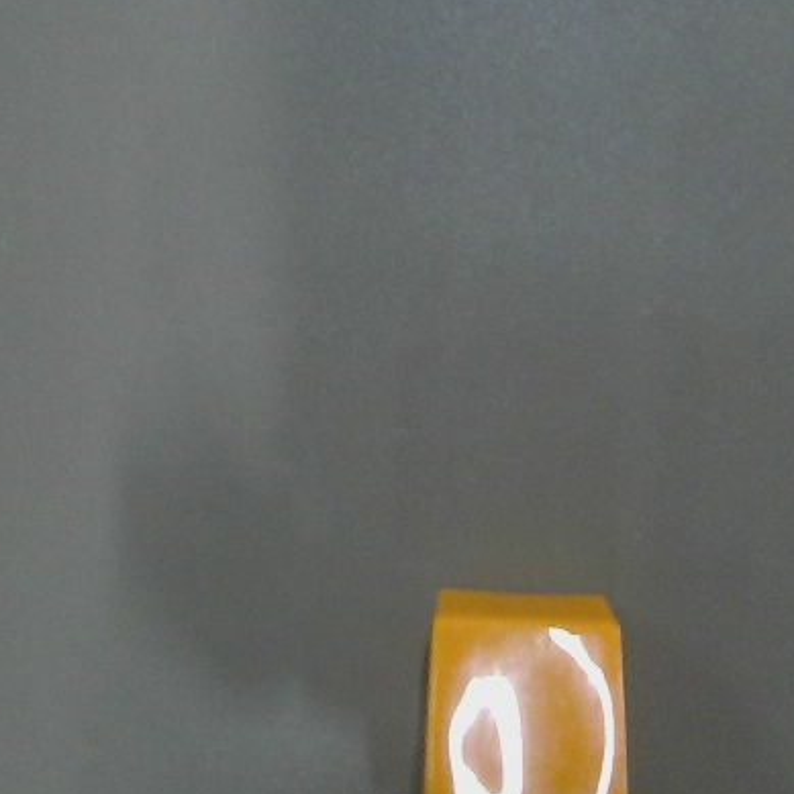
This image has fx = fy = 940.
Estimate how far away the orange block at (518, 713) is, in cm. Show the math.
Physical span: about 3.1 cm
Opposite edges: (427, 713), (623, 713)
Span in pixels = 623 - 427 = 196 px
Distance = focal length * physical span / span in pixels = 940 * 3.1 / 196 = 14.9 cm
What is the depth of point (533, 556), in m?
0.173
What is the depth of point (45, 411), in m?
0.175
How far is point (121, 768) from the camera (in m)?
0.174
